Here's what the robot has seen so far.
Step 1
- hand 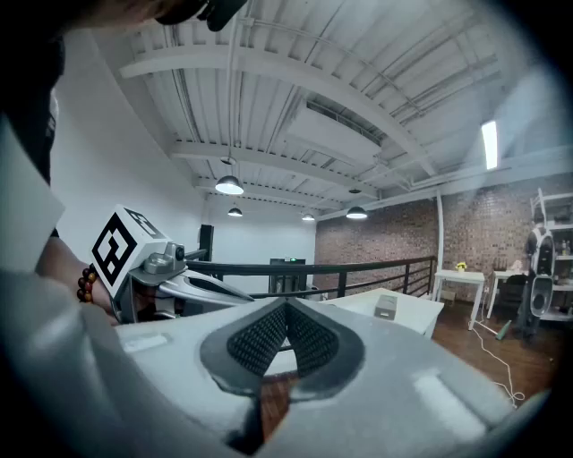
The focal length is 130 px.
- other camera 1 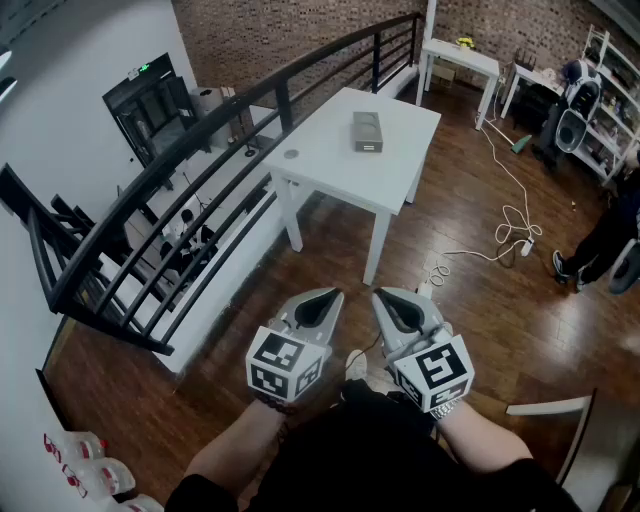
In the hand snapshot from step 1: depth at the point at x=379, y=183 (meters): 3.26
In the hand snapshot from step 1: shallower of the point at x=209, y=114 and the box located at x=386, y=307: box located at x=386, y=307
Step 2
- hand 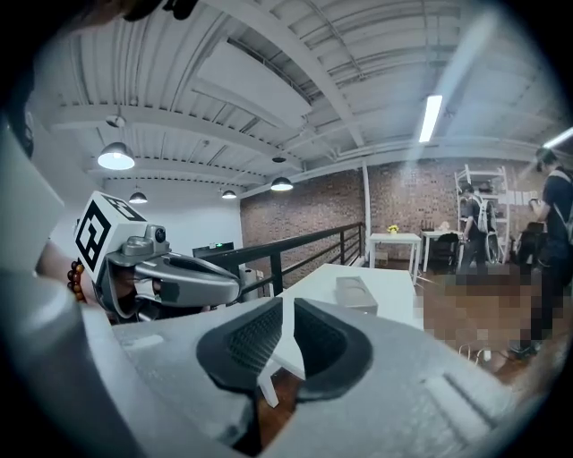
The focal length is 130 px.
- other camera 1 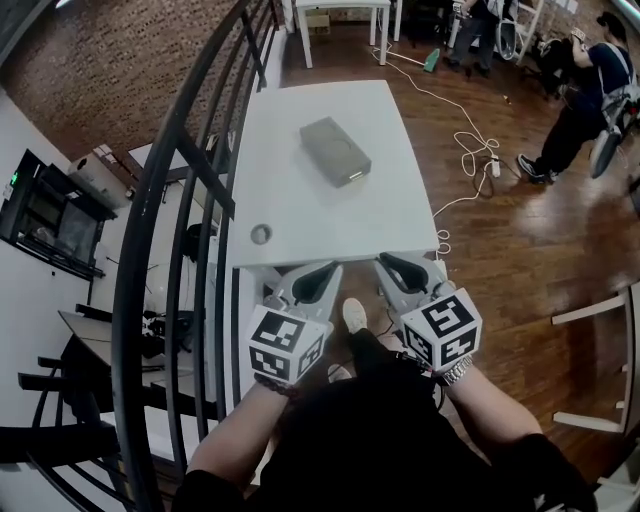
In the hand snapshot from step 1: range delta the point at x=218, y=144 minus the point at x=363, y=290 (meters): -1.42
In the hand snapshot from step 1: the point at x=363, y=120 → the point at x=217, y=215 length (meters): 5.48
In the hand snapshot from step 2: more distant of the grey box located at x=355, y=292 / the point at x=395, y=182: point at x=395, y=182
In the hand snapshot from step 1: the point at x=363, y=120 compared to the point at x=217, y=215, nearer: point at x=363, y=120
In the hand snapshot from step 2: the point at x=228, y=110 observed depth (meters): 1.61
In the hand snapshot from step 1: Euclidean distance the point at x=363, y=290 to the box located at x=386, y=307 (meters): 3.82
